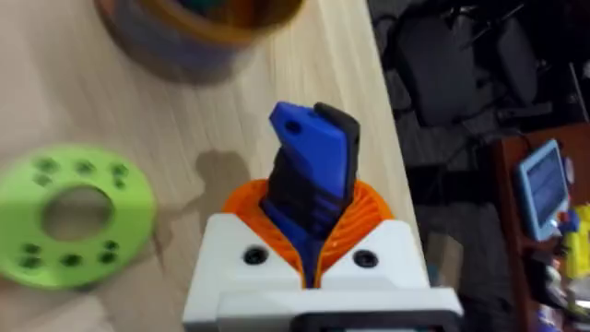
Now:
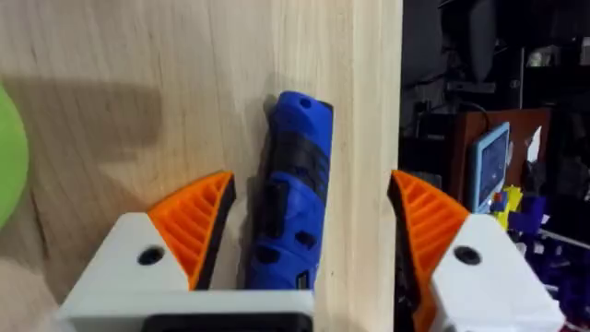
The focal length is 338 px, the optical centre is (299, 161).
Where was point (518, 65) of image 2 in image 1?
[571, 79]
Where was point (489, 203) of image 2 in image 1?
[553, 223]
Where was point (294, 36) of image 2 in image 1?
hidden
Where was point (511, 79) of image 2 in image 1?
[567, 95]
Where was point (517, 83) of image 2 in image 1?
[575, 97]
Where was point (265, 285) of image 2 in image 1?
hidden
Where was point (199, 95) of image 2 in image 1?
[238, 162]
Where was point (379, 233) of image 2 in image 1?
hidden
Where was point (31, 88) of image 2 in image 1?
[152, 172]
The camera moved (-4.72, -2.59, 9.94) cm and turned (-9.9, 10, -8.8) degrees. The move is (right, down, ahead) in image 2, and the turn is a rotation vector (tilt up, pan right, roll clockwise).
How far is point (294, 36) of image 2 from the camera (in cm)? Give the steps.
Match in image 1: hidden, so can't triangulate
Depth by eye ≈ 23.2 cm
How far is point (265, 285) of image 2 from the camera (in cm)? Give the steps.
Match in image 1: hidden, so can't triangulate
Depth by eye ≈ 19.3 cm
